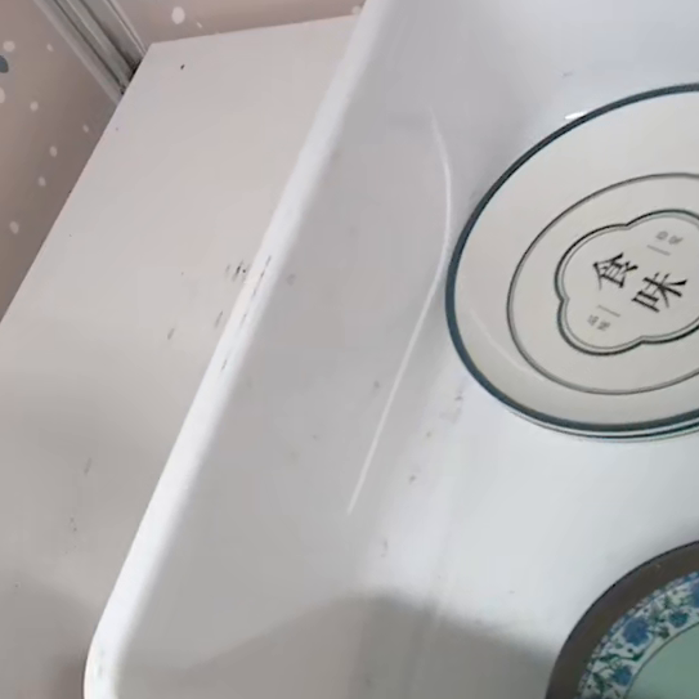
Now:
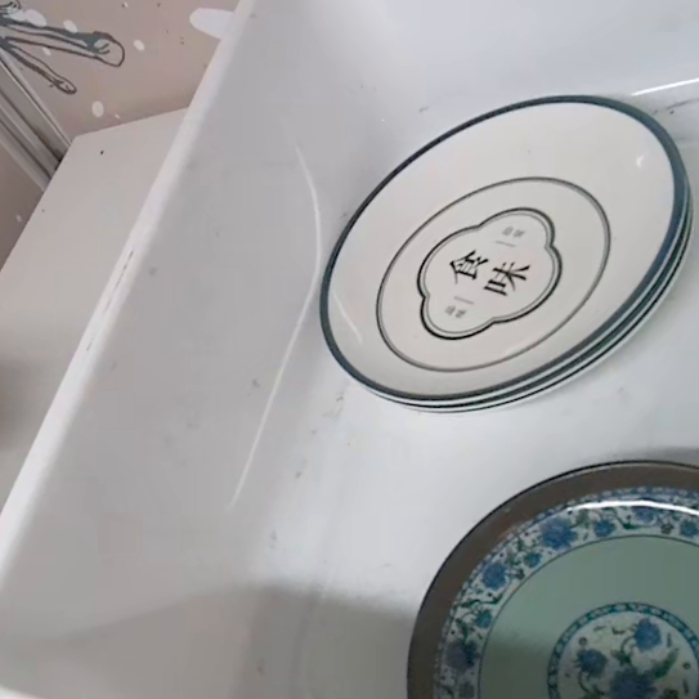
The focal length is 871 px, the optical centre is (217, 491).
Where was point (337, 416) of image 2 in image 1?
[455, 418]
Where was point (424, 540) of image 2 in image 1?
[553, 573]
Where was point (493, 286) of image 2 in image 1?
[643, 298]
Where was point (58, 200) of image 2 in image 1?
[133, 117]
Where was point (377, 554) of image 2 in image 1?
[501, 579]
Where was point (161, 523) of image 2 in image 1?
[283, 541]
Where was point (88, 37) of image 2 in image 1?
out of view
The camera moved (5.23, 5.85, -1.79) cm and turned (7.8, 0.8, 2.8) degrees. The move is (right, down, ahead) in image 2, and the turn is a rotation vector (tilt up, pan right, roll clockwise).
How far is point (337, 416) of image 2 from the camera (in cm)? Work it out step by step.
Match in image 1: (455, 418)
Lens distortion: small
With the camera's turn undone = (455, 418) rotated by (-7.8, -0.8, -2.8) degrees = (440, 526)
Disparity in y = 526 − 416 = 110 px
Pixels from centre = 526 − 491 = 35 px
Depth = (focal length × move down − pixels from centre × move ahead) ÷ disparity = (871 × 5.85 − 35 × (-1.79)) ÷ 110 = (5095.35 − (-62.65)) ÷ 110 = 5158 ÷ 110 = 46.9 cm
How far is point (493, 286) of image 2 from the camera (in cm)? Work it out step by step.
Match in image 1: (643, 298)
Lens distortion: small, but non-square pixels can throw off triangulation
Estimated depth ≈ 43.5 cm
